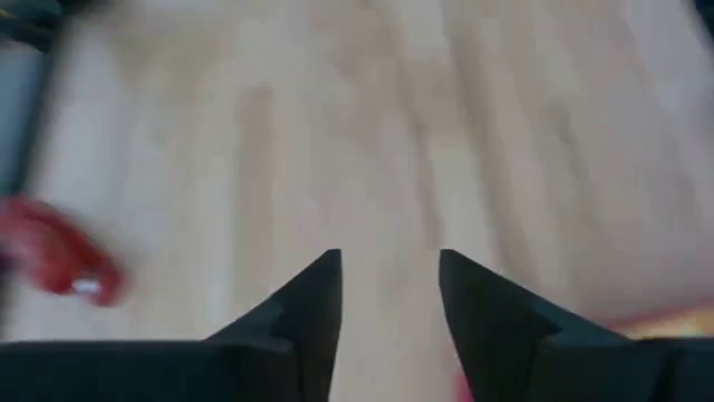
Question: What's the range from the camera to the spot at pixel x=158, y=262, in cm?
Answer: Approximately 35.2 centimeters.

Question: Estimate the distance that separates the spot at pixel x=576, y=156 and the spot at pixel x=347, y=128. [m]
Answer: That's roughly 0.190 meters.

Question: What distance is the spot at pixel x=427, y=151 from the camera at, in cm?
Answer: Estimated at 30.8 centimeters.

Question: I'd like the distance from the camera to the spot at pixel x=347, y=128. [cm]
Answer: About 33.6 centimeters from the camera.

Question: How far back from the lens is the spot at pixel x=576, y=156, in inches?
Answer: 10.8 inches.

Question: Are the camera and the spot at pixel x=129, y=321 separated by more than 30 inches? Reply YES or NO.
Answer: NO.

